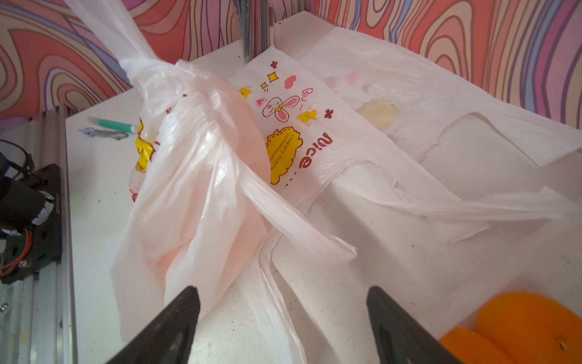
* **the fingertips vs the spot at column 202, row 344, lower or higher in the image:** higher
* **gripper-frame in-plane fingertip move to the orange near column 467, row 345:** 5.6 inches right, 3.4 inches down
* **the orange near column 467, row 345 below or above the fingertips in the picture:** below
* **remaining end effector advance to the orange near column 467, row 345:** 1.0 inches
